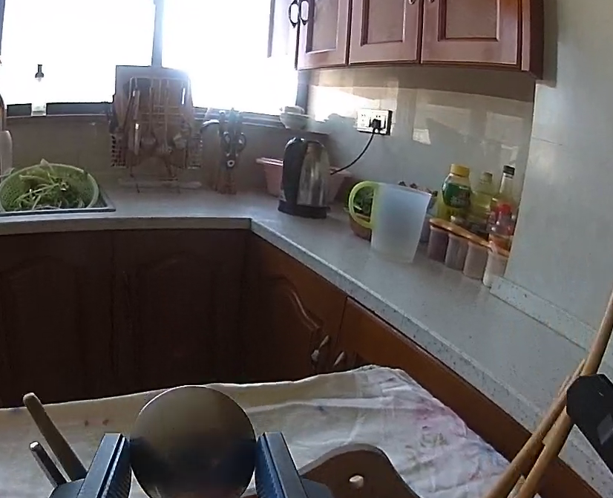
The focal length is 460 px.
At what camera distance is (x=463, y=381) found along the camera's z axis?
592mm

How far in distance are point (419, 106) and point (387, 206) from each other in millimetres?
594

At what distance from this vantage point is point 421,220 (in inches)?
40.22

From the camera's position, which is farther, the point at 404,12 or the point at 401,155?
the point at 401,155

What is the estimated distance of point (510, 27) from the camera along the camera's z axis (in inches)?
31.06

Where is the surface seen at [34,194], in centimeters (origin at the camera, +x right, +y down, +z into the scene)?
(-75.4, -18.3, 113.4)

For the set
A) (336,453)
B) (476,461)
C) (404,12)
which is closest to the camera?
(336,453)

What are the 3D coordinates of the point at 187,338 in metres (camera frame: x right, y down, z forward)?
(-0.327, 0.245, 1.218)

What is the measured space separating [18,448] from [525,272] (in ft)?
2.955

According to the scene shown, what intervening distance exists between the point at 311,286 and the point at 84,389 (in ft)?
2.284

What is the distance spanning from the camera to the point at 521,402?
504 millimetres

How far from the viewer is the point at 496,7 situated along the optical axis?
0.815 meters

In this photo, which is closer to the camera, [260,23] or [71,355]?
[71,355]

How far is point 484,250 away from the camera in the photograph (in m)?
0.981

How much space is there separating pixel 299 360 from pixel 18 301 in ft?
2.291

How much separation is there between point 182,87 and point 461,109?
88.1 centimetres

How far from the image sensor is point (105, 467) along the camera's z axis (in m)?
0.089

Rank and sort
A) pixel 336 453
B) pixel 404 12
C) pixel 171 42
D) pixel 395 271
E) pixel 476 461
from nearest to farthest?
pixel 336 453 < pixel 476 461 < pixel 395 271 < pixel 404 12 < pixel 171 42

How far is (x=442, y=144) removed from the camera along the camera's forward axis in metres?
1.343

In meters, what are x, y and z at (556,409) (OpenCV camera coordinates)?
(0.113, 0.061, 0.171)

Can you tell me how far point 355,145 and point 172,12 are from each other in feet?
2.946

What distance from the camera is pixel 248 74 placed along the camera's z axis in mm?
1859

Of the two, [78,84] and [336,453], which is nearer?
[336,453]
